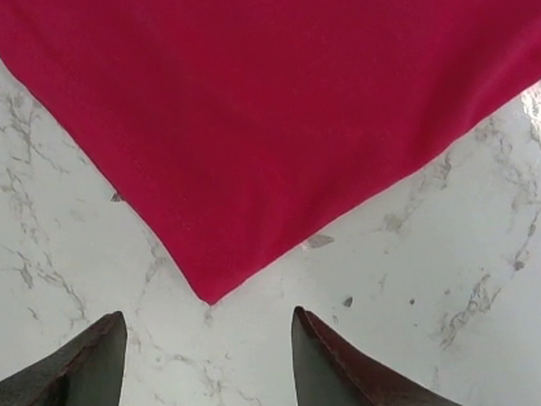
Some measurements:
Operator: Is the red cloth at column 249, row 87 to your left, gripper-wise?
Robot: no
Operator: How far does the hand need to go straight ahead to be even with the red cloth, in centimetres?
Robot: roughly 9.7 cm
